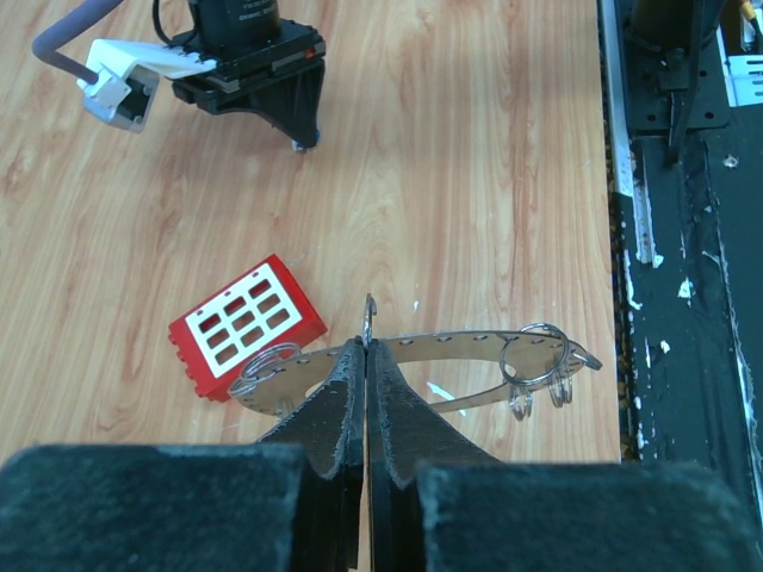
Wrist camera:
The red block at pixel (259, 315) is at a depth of 36.5 centimeters.
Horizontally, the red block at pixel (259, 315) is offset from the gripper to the left.
